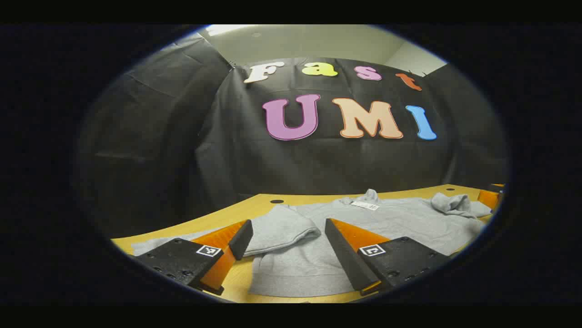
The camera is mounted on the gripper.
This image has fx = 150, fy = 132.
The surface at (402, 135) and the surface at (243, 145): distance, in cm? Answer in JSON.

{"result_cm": 84.5}

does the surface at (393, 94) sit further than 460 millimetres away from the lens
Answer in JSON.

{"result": true}

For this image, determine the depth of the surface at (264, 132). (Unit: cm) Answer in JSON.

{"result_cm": 72.1}

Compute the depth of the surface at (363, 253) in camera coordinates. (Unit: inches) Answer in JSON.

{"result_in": 2.4}

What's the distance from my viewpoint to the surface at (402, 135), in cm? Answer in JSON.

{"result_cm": 57.1}

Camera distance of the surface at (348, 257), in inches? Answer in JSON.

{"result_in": 2.8}

